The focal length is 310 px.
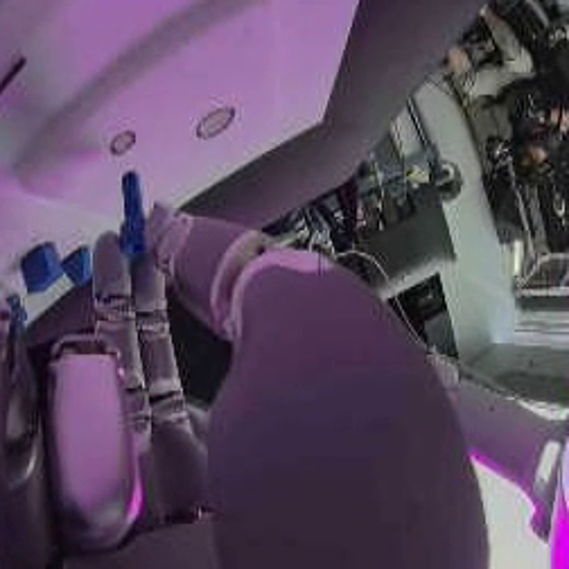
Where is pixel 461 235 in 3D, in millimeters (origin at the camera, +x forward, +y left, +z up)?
(2806, -1743, 418)

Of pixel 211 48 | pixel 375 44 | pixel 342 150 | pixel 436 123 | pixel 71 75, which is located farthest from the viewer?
pixel 436 123

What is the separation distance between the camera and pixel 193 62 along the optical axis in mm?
101

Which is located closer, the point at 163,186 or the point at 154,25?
the point at 154,25

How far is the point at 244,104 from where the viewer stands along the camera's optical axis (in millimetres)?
155

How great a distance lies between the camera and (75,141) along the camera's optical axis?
0.309 ft

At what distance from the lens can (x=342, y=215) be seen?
89.6cm

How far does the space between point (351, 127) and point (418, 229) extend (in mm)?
1322

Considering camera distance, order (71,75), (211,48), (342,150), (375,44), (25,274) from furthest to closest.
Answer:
1. (342,150)
2. (375,44)
3. (25,274)
4. (211,48)
5. (71,75)

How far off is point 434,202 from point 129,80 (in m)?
1.627

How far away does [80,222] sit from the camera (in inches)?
6.01

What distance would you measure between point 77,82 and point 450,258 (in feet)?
5.344

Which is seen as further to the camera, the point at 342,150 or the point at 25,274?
the point at 342,150

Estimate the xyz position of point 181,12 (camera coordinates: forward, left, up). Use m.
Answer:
(0.081, 0.028, 0.071)

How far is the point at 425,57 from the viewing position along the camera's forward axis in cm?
22.7

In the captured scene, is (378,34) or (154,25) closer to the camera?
(154,25)

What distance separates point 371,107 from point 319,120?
7.3 centimetres

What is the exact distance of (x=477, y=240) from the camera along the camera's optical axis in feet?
9.078

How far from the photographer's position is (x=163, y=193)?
201mm

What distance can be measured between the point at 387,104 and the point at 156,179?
246 millimetres

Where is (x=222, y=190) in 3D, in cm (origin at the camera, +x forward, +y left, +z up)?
(28.5, 5.7, 7.2)

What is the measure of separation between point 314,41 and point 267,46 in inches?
1.26

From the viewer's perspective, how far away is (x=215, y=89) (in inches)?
4.93
